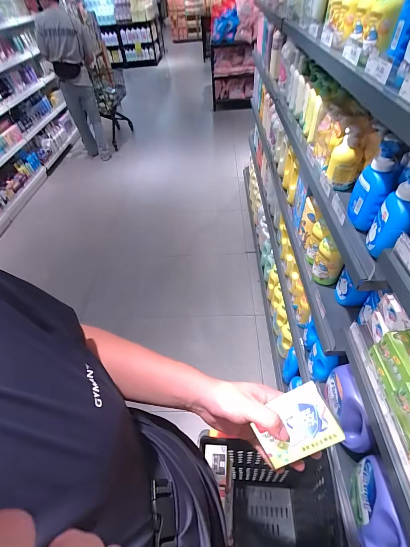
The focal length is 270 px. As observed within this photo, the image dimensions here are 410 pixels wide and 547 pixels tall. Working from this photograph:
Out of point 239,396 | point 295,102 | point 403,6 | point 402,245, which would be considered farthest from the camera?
point 295,102

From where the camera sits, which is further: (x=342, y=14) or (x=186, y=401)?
(x=342, y=14)

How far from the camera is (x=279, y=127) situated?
5.161 feet

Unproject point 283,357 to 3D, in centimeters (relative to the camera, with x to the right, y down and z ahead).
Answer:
(42.0, 44.4, 143.0)

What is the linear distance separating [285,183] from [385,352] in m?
1.071

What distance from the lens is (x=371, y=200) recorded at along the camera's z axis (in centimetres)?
62.3

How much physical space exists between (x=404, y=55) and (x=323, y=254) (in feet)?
1.801

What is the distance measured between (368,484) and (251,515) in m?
0.676

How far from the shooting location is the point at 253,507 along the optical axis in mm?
1126

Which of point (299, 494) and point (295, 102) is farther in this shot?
point (295, 102)

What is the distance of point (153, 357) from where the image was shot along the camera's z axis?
41.8 cm

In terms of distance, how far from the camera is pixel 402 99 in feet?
1.517

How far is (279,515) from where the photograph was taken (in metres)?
1.081

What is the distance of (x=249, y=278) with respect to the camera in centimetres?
210.5

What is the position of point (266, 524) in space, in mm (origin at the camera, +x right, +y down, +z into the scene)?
(250, 1012, 1078)

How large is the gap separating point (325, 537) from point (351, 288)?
0.923 meters

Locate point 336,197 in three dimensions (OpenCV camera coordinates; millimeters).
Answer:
(365, -208, 757)

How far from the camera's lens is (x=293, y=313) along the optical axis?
1.290 metres

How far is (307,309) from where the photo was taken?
1.145 meters

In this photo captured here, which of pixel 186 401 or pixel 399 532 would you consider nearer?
pixel 186 401

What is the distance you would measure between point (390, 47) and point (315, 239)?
550 mm

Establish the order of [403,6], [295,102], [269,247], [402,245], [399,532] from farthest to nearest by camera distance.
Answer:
[269,247] → [295,102] → [399,532] → [403,6] → [402,245]

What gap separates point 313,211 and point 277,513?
1209 millimetres
